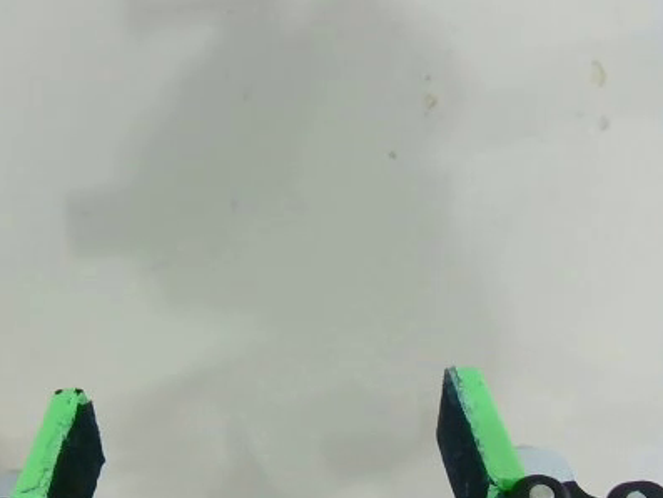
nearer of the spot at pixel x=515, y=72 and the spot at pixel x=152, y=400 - The spot at pixel x=515, y=72
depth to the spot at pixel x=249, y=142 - 234 millimeters
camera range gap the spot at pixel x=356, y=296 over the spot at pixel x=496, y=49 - 35 millimeters
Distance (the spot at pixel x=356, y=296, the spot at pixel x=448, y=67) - 105 millimeters
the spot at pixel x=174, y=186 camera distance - 237 millimeters
